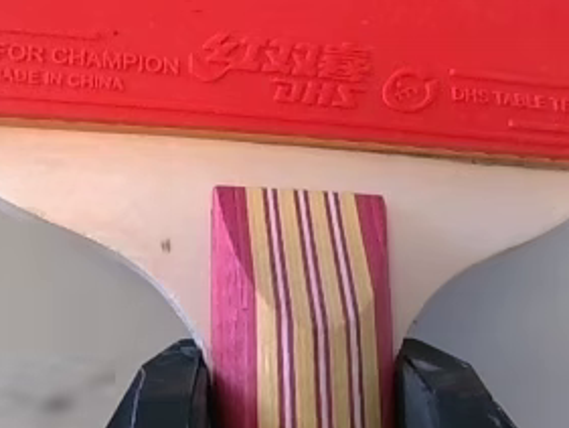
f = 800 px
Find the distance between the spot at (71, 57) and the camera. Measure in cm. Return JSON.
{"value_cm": 11.2}
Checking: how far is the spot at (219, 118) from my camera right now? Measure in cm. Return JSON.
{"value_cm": 11.6}
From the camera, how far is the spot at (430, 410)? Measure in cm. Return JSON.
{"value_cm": 9.5}
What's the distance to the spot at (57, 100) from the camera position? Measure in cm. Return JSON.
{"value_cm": 11.1}
